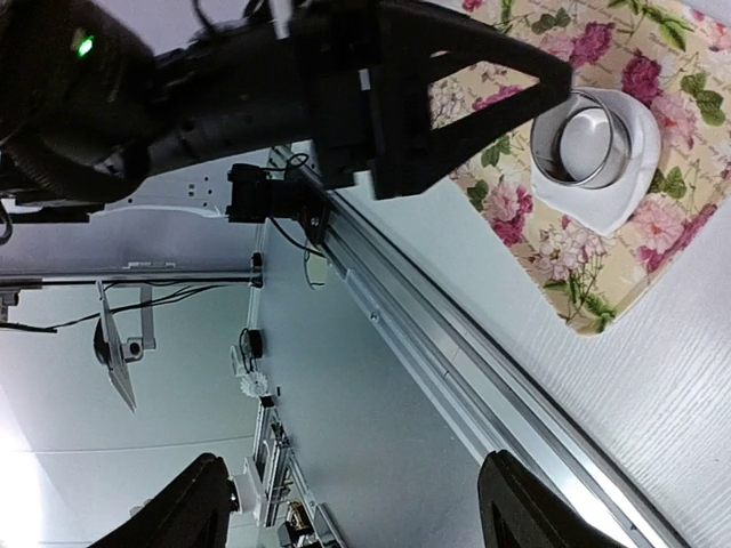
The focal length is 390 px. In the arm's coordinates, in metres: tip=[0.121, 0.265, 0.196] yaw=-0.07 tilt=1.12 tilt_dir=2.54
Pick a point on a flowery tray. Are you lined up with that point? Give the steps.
Flowery tray: pixel (658, 51)
Going straight down, the gripper lands at: (647, 359)
Error right in the image ≈ 0.031 m
Error up in the image ≈ 0.189 m
Image right, in the arm's axes = (cos(yaw), sin(yaw)) = (cos(-0.07), sin(-0.07)) = (0.998, -0.070)
Image up, in the arm's axes = (-sin(yaw), cos(yaw)) = (0.070, 0.998)
Move = error right × image right + error up × image up = 0.031 × (0.998, -0.070) + 0.189 × (0.070, 0.998) = (0.044, 0.186) m
New position = tip + move = (0.121, 0.265) + (0.044, 0.186) = (0.165, 0.451) m
Distance to move = √(0.044² + 0.186²) = 0.191 m
Lined up (within 0.02 m)? 0.191 ≥ 0.02, so no
